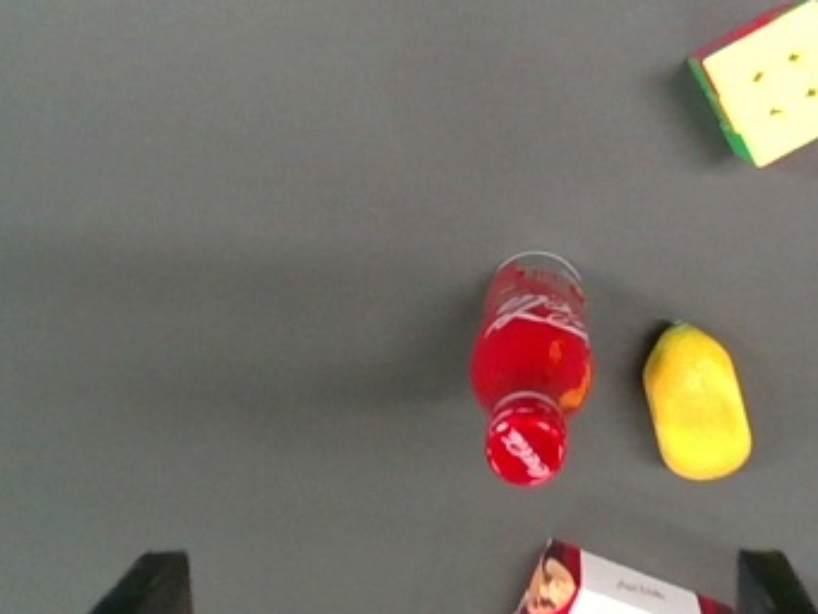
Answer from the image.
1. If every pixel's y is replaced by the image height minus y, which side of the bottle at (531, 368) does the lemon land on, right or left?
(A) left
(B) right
B
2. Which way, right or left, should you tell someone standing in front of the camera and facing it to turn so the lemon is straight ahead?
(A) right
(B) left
B
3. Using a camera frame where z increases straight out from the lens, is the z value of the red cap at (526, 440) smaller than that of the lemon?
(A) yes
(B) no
A
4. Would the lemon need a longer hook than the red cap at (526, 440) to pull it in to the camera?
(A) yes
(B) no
A
